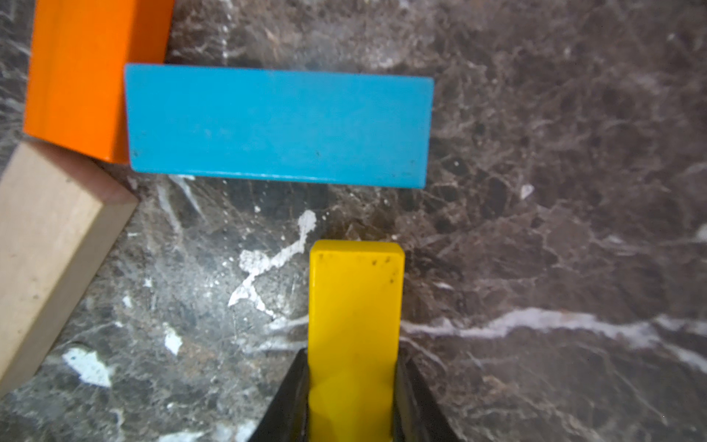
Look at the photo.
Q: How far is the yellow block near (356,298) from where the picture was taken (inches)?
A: I'd estimate 3.0 in.
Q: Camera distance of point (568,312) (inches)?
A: It's about 3.7 in away.
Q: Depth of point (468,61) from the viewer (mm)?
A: I'd say 82 mm.
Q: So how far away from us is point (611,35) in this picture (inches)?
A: It's roughly 3.2 in from the lens.
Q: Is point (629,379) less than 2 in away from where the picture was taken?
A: no
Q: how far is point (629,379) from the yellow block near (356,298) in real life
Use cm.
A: That's roughly 11.4 cm.
